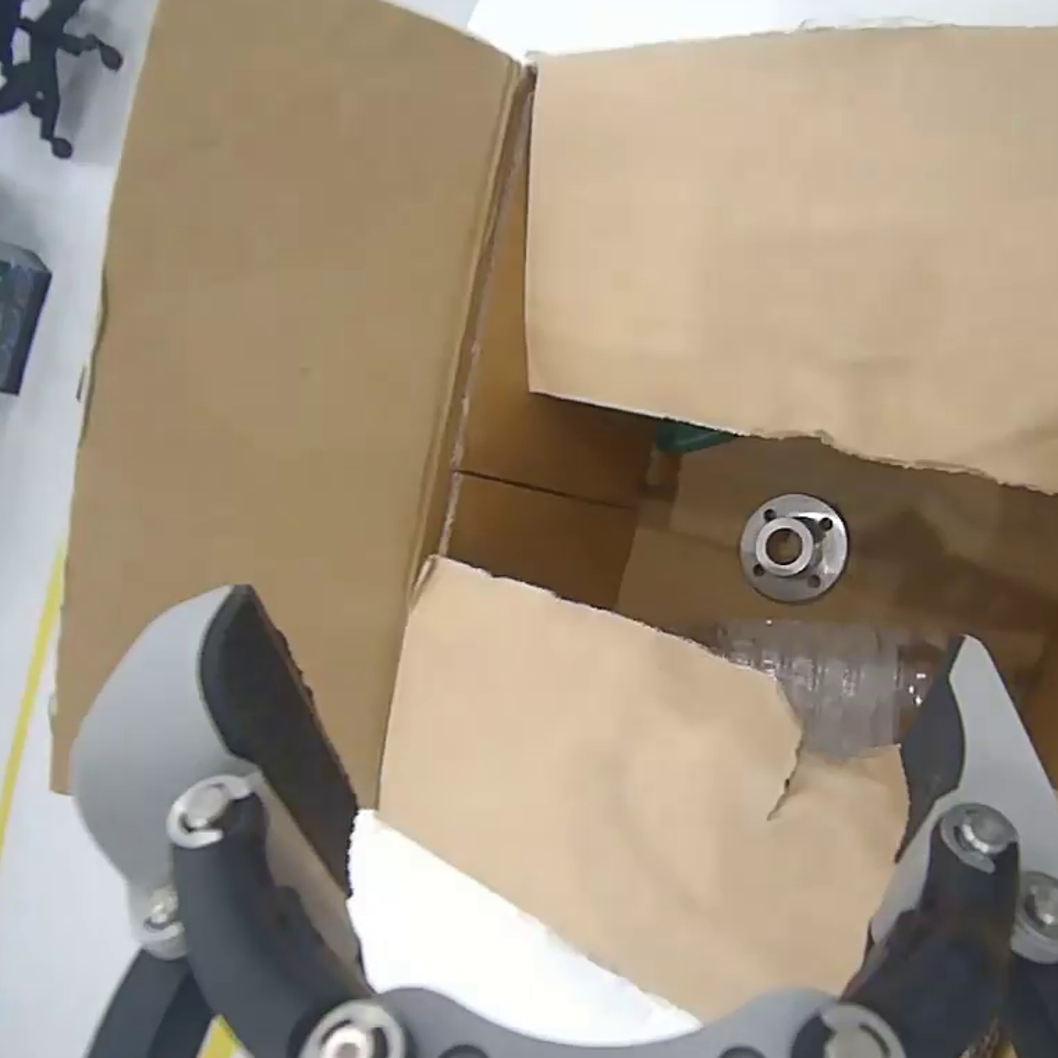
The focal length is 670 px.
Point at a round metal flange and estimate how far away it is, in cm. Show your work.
Location: (795, 546)
Edge pixels: (794, 493), (794, 603)
Apparent span = 603 - 493 = 110 px
Physical span ≈ 5.8 cm
Distance from the camera = focal length * physical span / apparent span = 670 * 5.8 / 110 = 35.3 cm
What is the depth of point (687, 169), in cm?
21.4
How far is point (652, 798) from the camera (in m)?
0.220
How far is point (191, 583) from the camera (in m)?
0.246
